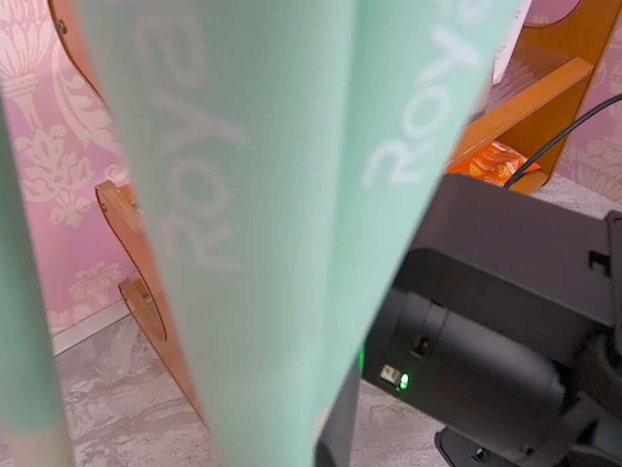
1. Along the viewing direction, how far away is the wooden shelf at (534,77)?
46.6 centimetres.
